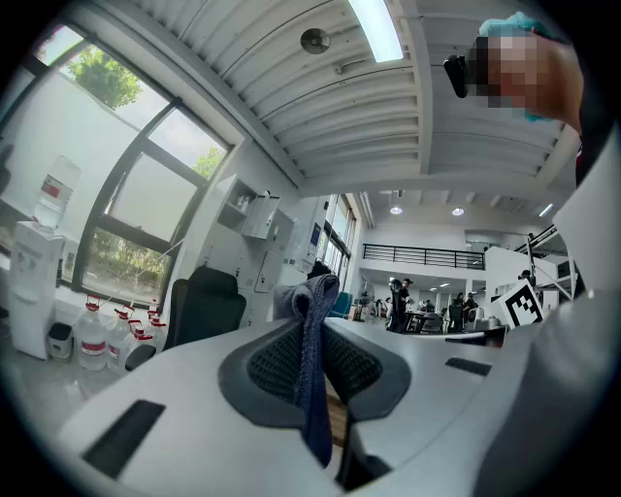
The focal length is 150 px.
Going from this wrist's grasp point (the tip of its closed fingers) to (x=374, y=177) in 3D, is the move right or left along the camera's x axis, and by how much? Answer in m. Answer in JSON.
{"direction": "right", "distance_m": 0.912}

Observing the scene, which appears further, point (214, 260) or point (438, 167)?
point (438, 167)

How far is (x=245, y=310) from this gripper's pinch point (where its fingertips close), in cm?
146.8

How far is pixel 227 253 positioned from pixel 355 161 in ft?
6.870

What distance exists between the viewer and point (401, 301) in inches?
68.07

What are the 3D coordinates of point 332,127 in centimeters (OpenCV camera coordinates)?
(28.3, -149.7, 154.1)

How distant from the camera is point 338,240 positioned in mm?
5197

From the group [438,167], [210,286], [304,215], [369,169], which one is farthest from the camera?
[304,215]

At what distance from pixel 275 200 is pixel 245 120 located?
4.007ft

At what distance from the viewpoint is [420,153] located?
1.326 metres

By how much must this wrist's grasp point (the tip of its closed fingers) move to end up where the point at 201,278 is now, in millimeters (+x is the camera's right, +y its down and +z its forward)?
(-754, 161, 764)

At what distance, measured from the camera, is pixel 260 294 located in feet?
4.820

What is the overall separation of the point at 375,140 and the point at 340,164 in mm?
684

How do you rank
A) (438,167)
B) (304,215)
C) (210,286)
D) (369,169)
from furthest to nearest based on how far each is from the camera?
(304,215), (369,169), (438,167), (210,286)

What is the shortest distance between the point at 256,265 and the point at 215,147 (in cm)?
168.9

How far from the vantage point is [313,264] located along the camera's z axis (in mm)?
3314

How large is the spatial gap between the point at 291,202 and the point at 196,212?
4.962 ft

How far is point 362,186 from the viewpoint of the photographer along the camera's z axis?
2072 millimetres

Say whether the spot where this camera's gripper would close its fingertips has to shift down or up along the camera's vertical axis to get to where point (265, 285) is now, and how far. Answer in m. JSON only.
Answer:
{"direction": "down", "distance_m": 0.364}

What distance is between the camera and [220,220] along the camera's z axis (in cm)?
125.9

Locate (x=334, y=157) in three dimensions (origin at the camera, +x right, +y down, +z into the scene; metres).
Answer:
(0.368, -1.341, 2.001)

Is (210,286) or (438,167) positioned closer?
(210,286)

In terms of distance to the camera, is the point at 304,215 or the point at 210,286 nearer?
the point at 210,286

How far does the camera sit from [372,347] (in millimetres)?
63

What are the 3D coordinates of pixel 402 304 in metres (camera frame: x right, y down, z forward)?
(1.242, 0.771, 1.722)

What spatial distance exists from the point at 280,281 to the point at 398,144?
228.0 cm

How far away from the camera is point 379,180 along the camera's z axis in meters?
1.844
